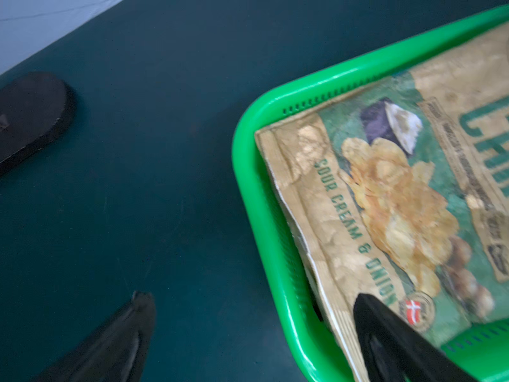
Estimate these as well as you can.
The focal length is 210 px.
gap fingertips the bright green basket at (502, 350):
0.20 metres.
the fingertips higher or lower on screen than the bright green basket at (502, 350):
Higher.
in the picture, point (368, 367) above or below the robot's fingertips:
Below.
